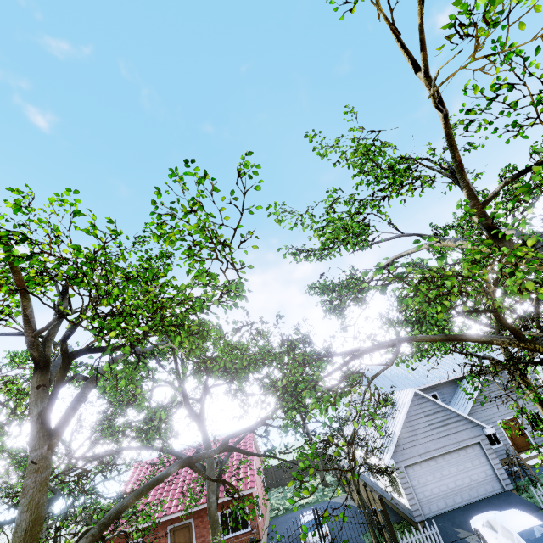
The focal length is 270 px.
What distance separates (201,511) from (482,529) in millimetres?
16113

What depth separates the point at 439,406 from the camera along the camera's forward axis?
17438mm

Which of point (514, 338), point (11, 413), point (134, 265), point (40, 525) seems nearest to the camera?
point (134, 265)

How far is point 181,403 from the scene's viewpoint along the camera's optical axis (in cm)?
1620

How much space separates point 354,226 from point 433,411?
16.2 metres

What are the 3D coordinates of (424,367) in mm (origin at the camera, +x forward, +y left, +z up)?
(27656, -15600, -9809)

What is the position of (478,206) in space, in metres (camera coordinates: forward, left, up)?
(6.83, -5.22, 1.63)

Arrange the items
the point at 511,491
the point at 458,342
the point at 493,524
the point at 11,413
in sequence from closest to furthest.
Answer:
the point at 458,342 < the point at 11,413 < the point at 493,524 < the point at 511,491

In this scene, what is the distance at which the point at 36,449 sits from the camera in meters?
5.43

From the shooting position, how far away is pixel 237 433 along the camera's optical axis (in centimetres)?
749

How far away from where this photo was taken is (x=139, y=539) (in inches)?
699

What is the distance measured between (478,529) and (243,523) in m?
13.5

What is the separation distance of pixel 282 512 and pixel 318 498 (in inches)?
135

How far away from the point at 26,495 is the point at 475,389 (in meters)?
12.9

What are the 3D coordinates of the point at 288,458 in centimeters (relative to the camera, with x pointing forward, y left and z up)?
(5456, -350, -3760)

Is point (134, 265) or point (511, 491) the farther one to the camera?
point (511, 491)

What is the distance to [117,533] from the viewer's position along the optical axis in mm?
6871

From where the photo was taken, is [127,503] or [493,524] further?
[493,524]

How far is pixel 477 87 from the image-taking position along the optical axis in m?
4.70

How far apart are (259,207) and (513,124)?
6.33 meters

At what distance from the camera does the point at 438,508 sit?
15188 mm

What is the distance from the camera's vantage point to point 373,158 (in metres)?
7.43

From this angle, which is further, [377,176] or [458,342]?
[377,176]
